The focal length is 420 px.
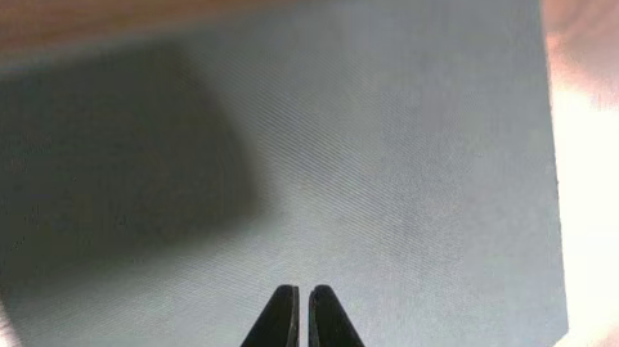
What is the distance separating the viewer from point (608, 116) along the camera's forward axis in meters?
0.373

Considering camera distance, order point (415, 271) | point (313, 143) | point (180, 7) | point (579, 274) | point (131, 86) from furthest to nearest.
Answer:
point (579, 274) > point (180, 7) > point (415, 271) > point (313, 143) > point (131, 86)

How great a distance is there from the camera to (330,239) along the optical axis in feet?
0.416

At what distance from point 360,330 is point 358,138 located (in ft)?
0.210

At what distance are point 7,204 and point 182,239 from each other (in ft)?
0.126

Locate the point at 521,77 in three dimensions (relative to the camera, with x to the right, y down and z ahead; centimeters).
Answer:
(8.2, -3.7, 16.2)

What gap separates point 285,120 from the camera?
0.113 metres

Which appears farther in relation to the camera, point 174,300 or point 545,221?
point 545,221

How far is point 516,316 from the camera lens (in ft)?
0.607

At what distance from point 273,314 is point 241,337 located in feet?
0.157

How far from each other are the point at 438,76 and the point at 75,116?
0.108 m

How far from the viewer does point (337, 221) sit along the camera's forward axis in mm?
127

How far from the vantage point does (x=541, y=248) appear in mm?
187

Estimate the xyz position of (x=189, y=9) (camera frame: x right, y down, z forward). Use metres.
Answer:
(-0.051, -0.070, 0.175)

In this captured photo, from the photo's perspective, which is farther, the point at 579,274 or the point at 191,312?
the point at 579,274

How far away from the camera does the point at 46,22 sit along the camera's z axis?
150mm

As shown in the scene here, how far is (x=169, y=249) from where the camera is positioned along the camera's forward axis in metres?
0.105

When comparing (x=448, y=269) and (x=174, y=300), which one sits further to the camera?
(x=448, y=269)

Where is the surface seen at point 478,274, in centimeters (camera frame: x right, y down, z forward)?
(6.6, 4.0, 16.7)

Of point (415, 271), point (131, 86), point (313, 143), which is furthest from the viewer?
point (415, 271)

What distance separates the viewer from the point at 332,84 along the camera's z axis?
11.9 centimetres

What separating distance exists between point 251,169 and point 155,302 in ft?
0.137

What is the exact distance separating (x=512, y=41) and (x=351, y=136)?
0.265ft
